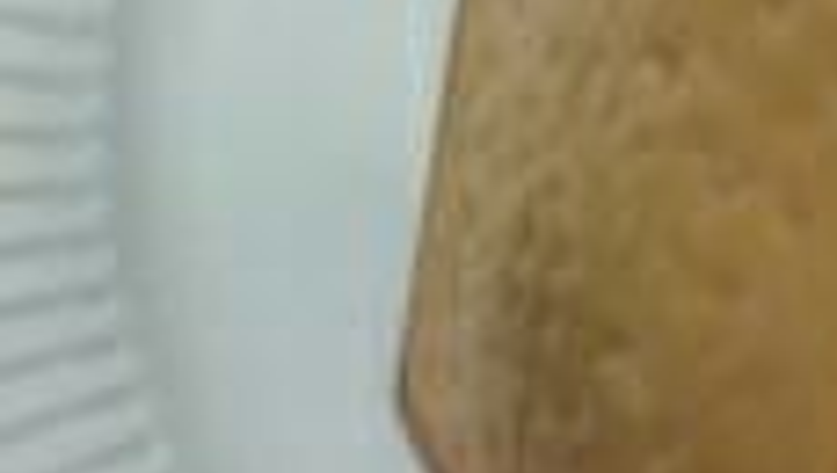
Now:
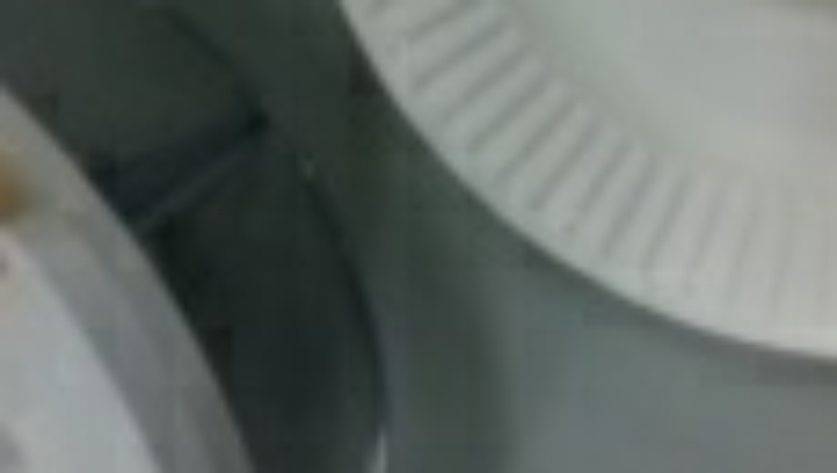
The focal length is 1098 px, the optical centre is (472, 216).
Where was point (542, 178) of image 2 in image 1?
out of view
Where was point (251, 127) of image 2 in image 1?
out of view
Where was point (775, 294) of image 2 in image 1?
out of view
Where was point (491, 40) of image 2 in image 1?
out of view
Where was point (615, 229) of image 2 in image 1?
out of view
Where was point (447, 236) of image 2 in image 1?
out of view
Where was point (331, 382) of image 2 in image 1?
out of view
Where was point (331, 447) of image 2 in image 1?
out of view
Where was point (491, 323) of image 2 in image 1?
out of view
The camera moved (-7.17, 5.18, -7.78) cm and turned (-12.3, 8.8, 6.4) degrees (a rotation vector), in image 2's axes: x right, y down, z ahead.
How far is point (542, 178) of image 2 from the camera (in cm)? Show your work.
In image 1: out of view, so can't triangulate
Depth ≈ 23.7 cm
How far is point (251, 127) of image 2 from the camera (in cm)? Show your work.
In image 1: out of view, so can't triangulate
Depth ≈ 27.5 cm
